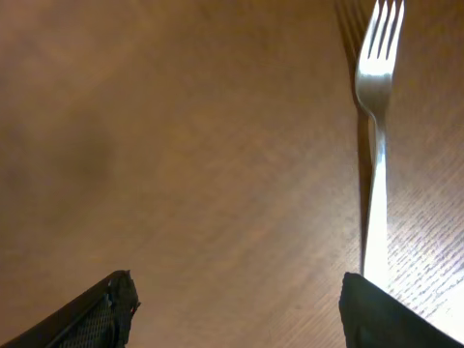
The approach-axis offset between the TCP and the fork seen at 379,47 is 15.7 cm.
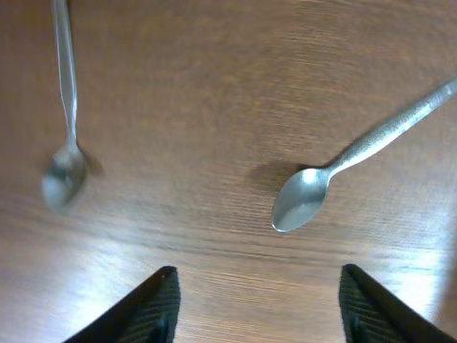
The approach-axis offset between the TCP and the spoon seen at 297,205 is 9.3 cm.
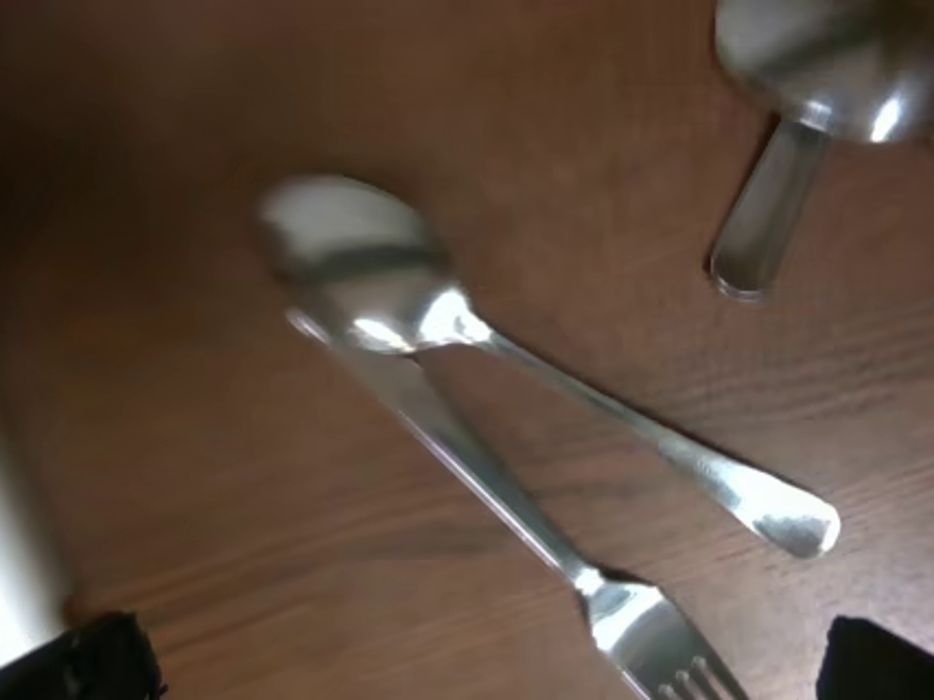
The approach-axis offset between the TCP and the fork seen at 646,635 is 9.3 cm.
